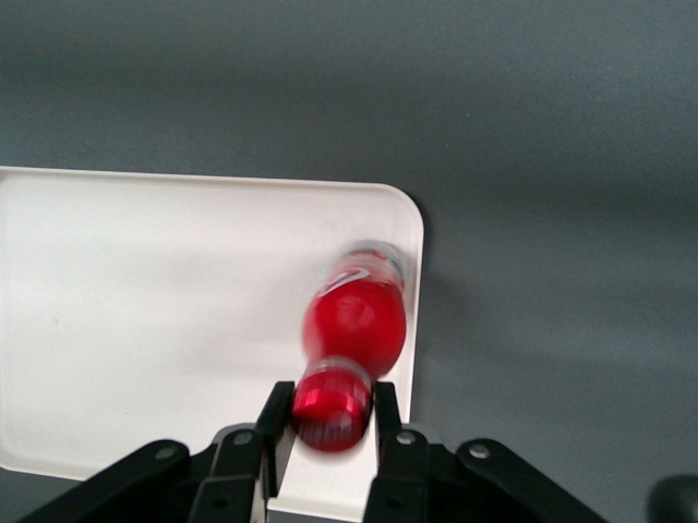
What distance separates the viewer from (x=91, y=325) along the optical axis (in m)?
0.354

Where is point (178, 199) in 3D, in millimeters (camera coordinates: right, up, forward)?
(-140, 50, 333)

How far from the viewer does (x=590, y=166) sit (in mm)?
294

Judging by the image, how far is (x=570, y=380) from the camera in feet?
1.018

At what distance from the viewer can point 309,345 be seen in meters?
0.176

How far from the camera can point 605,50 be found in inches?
11.23

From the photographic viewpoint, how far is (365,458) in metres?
0.333

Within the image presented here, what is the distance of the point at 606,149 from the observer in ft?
0.956

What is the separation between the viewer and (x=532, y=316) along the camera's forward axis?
309 mm

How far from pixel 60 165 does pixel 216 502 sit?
0.365m

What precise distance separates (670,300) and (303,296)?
0.873ft

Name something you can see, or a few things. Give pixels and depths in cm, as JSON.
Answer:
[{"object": "bottle", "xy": [358, 317], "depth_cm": 17.6}, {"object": "cream-white tray", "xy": [165, 306], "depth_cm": 34.4}]

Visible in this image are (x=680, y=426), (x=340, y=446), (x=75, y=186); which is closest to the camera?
(x=340, y=446)

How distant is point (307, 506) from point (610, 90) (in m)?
0.390

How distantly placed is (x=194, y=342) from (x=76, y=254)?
0.125 metres

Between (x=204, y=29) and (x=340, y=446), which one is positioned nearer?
(x=340, y=446)

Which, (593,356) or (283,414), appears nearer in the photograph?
(283,414)

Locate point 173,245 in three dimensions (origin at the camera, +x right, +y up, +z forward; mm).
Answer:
(-145, 13, 337)
